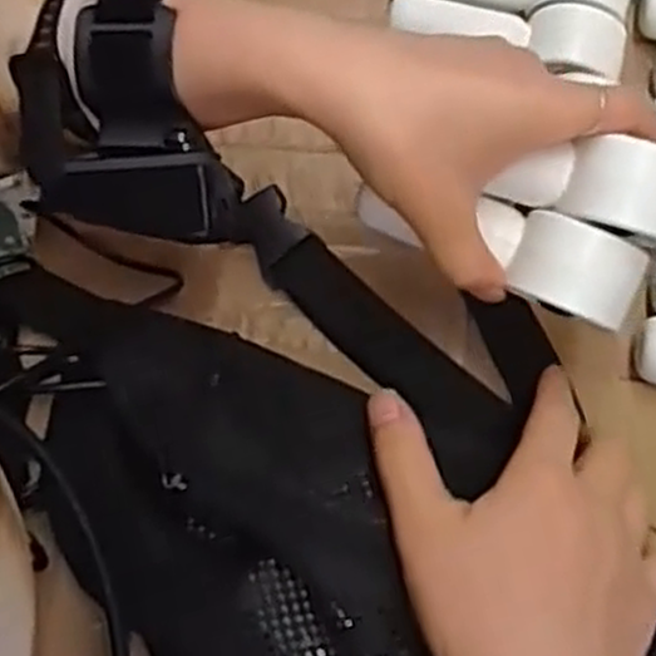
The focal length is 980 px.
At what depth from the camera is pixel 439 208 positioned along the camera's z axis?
34.1 centimetres

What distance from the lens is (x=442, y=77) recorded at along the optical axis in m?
0.328

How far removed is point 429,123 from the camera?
0.331m

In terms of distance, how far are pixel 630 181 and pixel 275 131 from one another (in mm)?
178

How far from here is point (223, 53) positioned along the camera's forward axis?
32.8 centimetres

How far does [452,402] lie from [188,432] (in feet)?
0.379

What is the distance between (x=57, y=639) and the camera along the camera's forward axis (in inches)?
15.48

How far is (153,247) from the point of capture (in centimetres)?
44.3

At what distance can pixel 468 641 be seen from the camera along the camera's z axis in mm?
295

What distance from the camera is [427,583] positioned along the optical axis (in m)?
0.309

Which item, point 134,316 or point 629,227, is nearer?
point 629,227

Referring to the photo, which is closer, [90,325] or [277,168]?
[90,325]

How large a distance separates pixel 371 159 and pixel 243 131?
0.132 m

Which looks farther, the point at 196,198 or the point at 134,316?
the point at 134,316

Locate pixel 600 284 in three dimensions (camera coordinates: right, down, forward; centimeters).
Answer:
(9.8, -1.6, 34.9)

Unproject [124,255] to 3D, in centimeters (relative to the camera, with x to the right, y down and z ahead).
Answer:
(-9.0, -3.3, 44.0)

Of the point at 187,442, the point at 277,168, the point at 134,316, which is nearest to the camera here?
the point at 187,442

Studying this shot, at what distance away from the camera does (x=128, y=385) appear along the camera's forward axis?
382mm

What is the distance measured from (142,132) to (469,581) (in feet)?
0.633

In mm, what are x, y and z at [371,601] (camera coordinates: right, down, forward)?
(15, 90, 333)

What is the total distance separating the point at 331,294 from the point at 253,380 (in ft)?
0.198

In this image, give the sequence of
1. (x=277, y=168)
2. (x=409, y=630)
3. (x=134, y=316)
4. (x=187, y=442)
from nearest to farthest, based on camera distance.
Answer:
(x=409, y=630)
(x=187, y=442)
(x=134, y=316)
(x=277, y=168)

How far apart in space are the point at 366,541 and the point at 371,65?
0.523 ft
